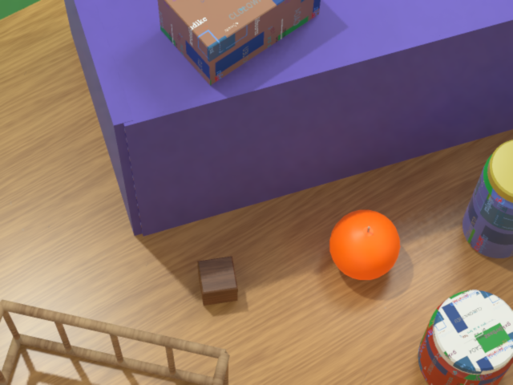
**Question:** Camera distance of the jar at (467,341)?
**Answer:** 110.8 cm

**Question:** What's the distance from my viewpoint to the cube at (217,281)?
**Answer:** 119.3 cm

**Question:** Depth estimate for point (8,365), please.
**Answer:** 117.6 cm

